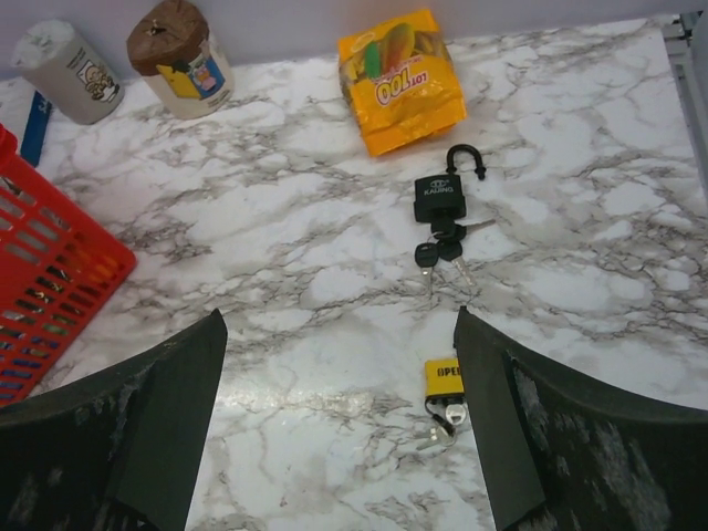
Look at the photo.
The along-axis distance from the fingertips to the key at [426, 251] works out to 240 mm.
